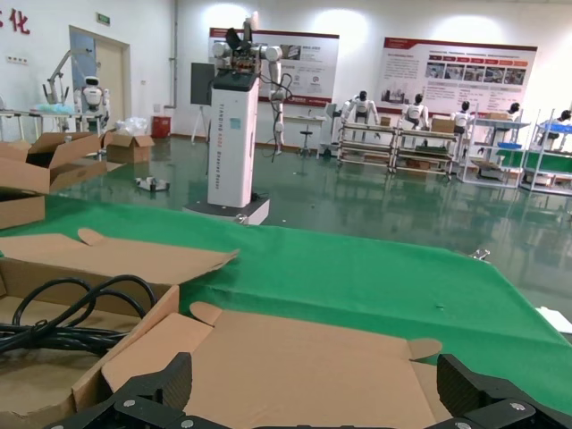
Query: How long would a straight line from point 495,294 to point 534,280 be? Use feet. Answer in JSON.
Result: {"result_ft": 8.5}
Query: Of point 491,130 and point 417,217, which sits deeper in the scene? Answer in JSON.
Result: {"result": "point 491,130"}
Query: What distance is point 178,252 from the camera at? Use feet. Answer in JSON.
Result: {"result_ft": 2.0}
